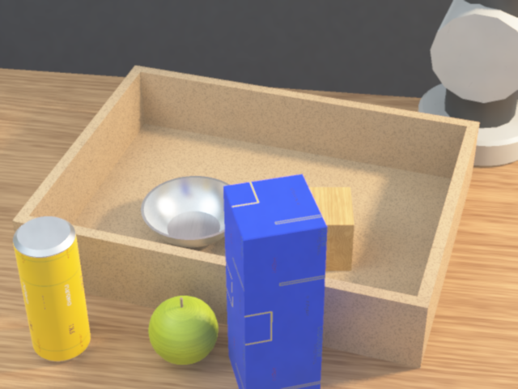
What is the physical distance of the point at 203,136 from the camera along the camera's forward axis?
1255mm

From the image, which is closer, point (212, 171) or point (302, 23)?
point (212, 171)

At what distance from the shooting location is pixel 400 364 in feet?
3.186

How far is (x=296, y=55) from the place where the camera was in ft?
5.206

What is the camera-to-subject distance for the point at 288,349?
2.922ft

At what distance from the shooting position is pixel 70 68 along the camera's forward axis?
5.437 feet

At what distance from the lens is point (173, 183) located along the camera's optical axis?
3.724ft

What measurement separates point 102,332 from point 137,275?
0.063 m

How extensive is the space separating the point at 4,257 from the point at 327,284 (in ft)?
1.156

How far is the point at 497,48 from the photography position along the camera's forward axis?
1123 mm

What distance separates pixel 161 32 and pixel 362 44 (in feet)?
0.982

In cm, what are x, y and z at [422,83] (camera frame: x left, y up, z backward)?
(-24.3, 16.4, -158.6)

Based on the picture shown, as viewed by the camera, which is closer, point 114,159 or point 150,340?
point 150,340

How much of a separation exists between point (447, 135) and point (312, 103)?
0.503 feet

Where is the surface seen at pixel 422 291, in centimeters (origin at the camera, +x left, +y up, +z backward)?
(-14.3, -8.5, -93.8)

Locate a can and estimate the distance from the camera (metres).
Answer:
(53, 288), 0.916 metres

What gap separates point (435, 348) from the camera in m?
0.986

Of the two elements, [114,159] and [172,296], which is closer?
[172,296]
